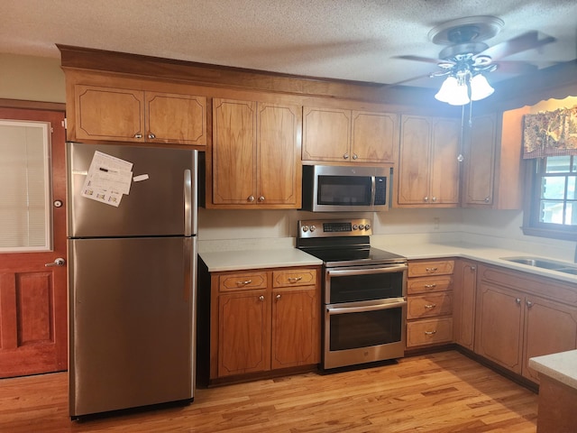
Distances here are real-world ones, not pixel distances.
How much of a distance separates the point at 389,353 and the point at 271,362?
0.97 meters

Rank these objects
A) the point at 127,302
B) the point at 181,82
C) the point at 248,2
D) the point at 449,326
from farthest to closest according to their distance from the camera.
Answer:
the point at 449,326
the point at 181,82
the point at 127,302
the point at 248,2

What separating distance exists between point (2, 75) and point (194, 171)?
1.61m

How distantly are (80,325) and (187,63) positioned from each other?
1.85 m

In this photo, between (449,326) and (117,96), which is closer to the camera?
(117,96)

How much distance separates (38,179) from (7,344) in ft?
4.08

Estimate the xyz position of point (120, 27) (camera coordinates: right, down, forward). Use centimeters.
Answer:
(-94, -106, 218)

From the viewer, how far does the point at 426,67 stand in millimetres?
2852

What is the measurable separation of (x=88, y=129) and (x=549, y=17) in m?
2.74

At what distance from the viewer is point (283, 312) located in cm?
287

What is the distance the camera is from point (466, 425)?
2373 millimetres

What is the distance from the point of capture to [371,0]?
1.84 m

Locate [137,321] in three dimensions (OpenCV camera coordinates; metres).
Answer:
(-0.92, 0.64, 2.37)

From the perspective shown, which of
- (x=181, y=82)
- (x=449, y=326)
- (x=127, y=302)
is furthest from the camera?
(x=449, y=326)

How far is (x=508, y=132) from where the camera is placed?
10.9ft

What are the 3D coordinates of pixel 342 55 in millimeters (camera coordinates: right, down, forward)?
(359, -1076, 2609)

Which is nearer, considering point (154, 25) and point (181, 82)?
point (154, 25)

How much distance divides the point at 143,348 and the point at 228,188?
1.24m

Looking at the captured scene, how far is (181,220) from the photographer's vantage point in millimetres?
2402

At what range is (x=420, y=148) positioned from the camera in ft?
11.5

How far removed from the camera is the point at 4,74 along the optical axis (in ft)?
8.95

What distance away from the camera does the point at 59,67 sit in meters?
2.82

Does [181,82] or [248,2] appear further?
[181,82]
